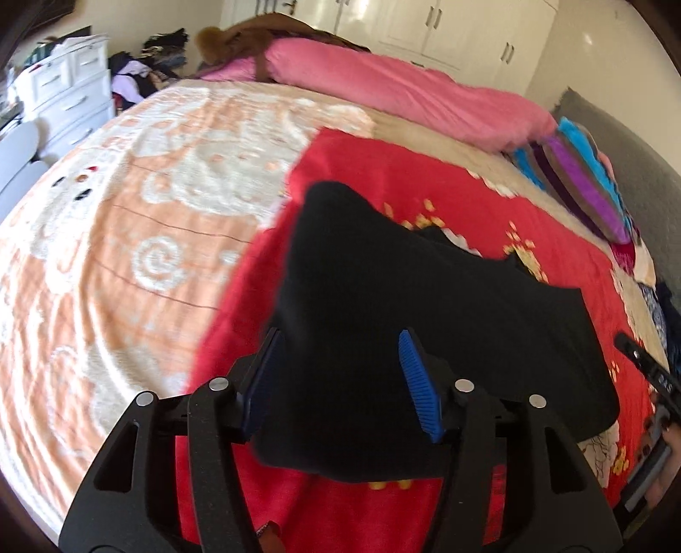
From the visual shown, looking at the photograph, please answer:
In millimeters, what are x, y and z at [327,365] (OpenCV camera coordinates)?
(-7, 53, 141)

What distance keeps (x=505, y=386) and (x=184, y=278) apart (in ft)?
0.970

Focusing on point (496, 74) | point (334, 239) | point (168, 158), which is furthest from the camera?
point (496, 74)

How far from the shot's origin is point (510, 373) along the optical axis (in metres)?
0.182

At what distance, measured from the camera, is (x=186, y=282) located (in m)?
0.204

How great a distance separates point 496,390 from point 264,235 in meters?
0.253

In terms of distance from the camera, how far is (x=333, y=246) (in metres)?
0.189

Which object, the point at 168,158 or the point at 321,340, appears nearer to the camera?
the point at 321,340

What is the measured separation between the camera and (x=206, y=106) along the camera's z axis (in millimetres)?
449

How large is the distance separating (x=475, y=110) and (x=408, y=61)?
6.099 ft

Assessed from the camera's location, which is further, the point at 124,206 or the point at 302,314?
the point at 124,206

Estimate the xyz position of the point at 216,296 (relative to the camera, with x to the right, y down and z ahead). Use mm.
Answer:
(-104, 21, 202)

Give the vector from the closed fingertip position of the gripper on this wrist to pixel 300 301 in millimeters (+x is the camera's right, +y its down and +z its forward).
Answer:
(-24, -16, 30)

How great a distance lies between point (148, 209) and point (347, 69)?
668mm

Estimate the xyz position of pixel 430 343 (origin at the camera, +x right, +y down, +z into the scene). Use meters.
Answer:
(0.065, 0.052, 0.176)

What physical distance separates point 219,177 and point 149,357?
0.782 ft

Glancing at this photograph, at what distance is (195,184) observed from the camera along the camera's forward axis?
0.285 meters

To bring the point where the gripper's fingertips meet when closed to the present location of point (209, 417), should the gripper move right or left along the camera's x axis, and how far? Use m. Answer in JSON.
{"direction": "left", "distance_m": 0.036}

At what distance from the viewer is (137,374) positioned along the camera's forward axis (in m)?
0.142

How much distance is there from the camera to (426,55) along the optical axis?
5.507 ft

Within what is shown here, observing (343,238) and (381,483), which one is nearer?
(381,483)

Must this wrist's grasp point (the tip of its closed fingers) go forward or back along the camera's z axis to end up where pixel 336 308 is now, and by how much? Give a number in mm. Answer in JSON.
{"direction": "forward", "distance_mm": 34}

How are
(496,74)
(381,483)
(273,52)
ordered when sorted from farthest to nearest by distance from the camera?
(496,74)
(273,52)
(381,483)

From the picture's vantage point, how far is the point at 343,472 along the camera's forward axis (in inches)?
4.38

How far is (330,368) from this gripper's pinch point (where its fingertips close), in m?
0.022

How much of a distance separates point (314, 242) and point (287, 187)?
13.4 cm

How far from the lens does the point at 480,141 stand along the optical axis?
24.66 inches
